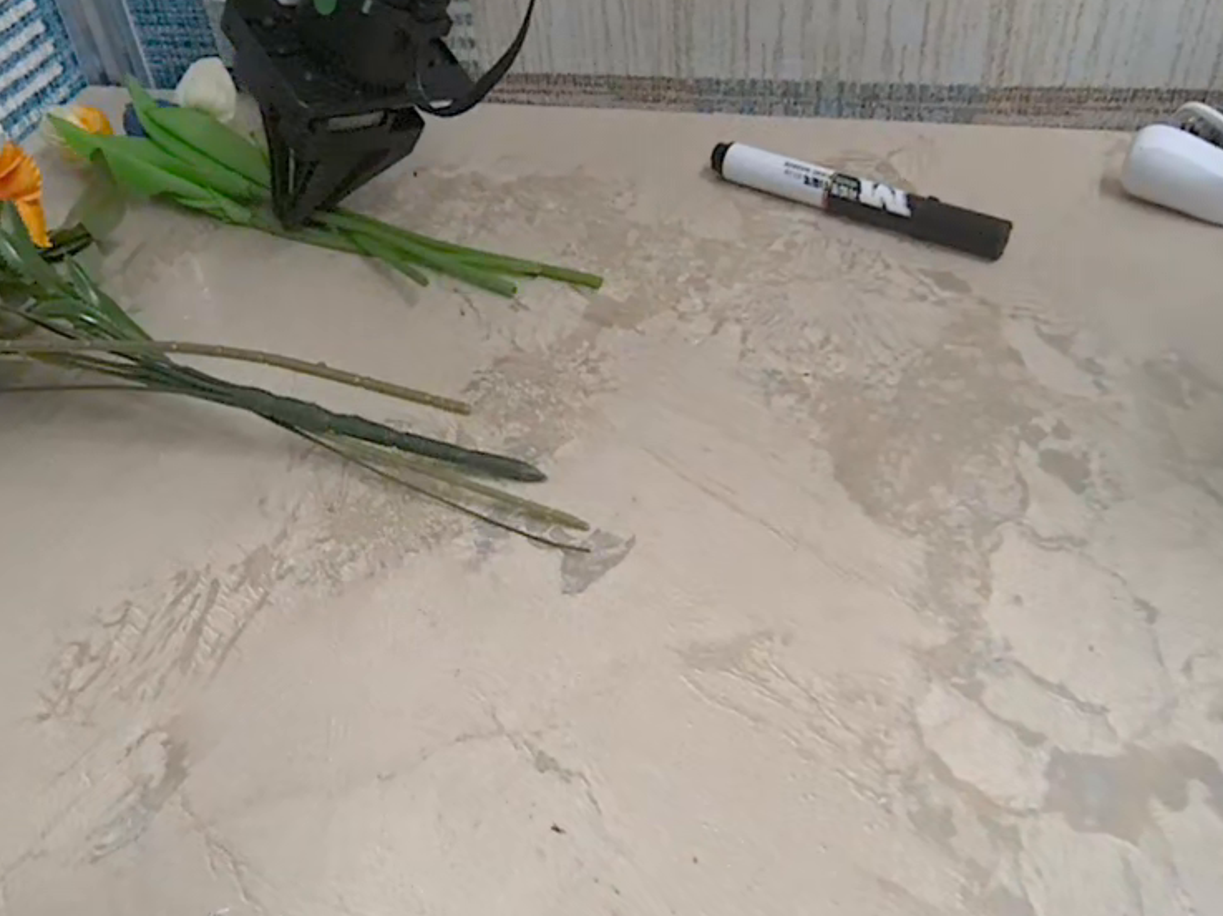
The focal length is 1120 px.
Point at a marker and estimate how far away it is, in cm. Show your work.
Pixel: (769, 173)
Edges: (713, 158), (1008, 242)
Size in the image = sqrt((1008 - 713)**2 + (242 - 158)**2) = 307 px
True size ~ 14.2 cm
Depth = focal length * true size / size in the image = 1120 * 14.2 / 307 = 51.8 cm
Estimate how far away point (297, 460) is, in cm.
45.3
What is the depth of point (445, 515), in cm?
41.9
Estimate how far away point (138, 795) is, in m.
0.35
